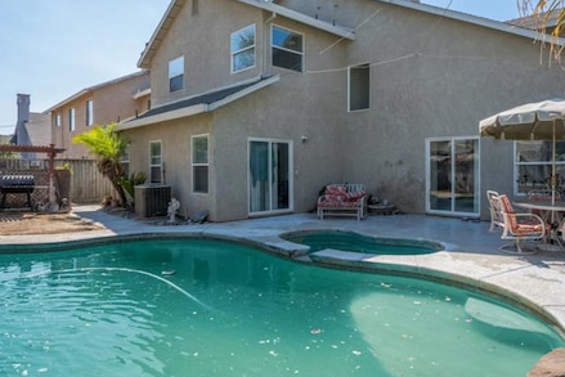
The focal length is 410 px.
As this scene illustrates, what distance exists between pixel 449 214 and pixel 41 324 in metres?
10.3

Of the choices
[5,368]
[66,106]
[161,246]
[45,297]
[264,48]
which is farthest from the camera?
[66,106]

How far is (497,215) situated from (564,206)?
1200 millimetres

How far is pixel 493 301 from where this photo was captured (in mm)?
5316

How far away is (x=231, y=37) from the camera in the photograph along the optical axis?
13.9m

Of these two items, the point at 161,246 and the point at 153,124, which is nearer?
the point at 161,246

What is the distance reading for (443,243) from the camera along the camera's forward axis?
816 cm

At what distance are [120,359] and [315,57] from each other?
37.7ft

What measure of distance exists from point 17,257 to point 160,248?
282 centimetres

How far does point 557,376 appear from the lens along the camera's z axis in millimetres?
2508

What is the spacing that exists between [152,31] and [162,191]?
7634 millimetres

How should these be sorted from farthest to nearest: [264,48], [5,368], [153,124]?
1. [153,124]
2. [264,48]
3. [5,368]

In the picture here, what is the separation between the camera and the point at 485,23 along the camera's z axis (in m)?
10.5

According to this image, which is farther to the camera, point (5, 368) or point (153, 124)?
point (153, 124)

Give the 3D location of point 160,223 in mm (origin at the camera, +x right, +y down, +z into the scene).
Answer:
(-3500, 1009, 12378)

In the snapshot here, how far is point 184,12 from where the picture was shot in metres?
16.1

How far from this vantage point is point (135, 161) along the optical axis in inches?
646

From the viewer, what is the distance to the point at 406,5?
40.4 ft

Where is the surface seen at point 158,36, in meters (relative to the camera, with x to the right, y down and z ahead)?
(-5.00, -6.26, 17.46)

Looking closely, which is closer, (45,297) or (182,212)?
(45,297)

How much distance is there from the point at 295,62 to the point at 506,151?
23.3ft

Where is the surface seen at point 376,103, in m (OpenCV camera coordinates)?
(3.24, -2.91, 13.62)

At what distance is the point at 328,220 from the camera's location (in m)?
12.0
